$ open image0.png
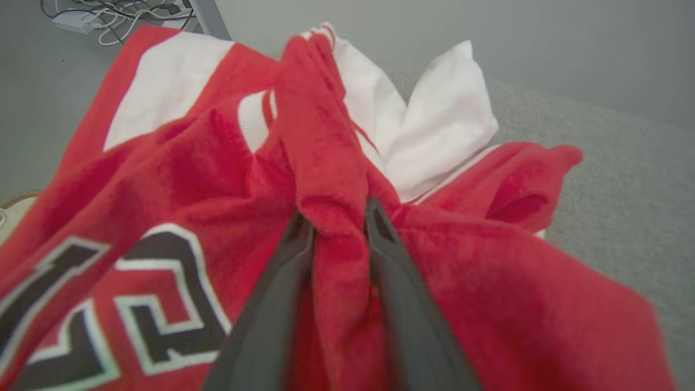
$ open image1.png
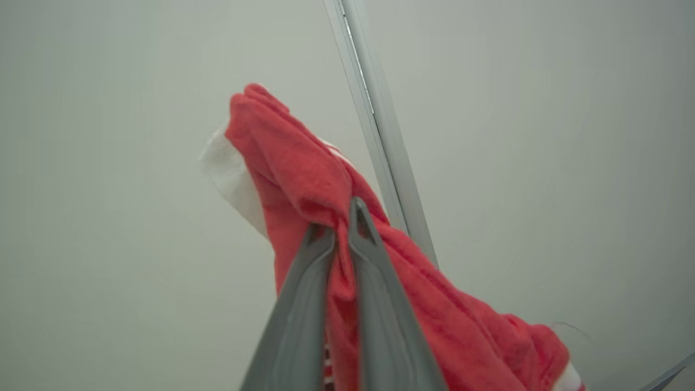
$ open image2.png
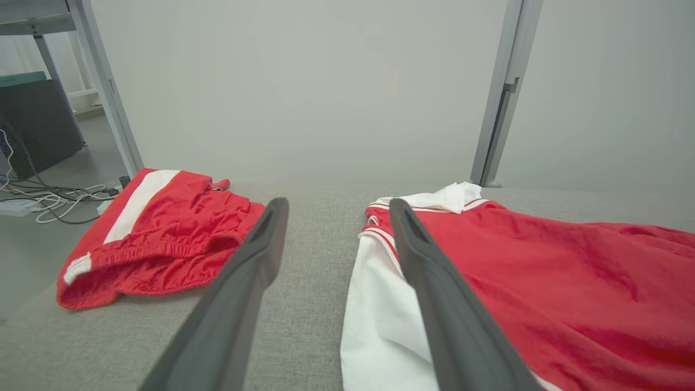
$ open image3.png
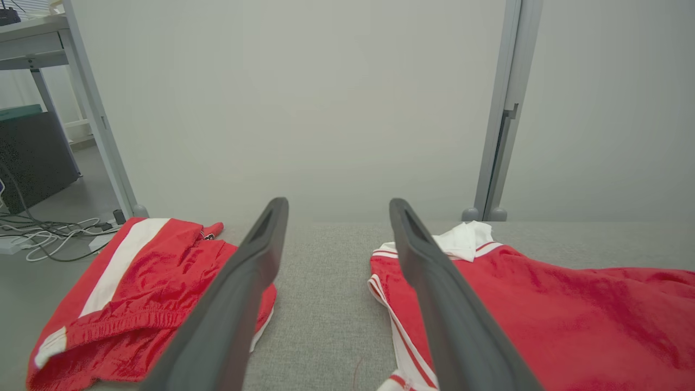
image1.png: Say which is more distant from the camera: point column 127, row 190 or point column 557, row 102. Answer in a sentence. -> It would be point column 557, row 102.
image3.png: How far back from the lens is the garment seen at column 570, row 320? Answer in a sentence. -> Its depth is about 22.2 centimeters.
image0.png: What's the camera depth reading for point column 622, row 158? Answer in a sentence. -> The camera is 14.2 centimeters from point column 622, row 158.
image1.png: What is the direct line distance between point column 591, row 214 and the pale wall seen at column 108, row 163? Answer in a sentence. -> It comes to 93.7 centimeters.
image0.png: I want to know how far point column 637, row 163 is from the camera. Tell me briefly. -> About 13.9 centimeters from the camera.
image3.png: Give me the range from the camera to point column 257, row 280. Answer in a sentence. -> It's 7.3 centimeters away.
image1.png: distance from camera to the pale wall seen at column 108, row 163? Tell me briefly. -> About 40.7 centimeters from the camera.
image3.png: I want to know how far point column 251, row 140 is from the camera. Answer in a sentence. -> I'd estimate 67.1 centimeters.
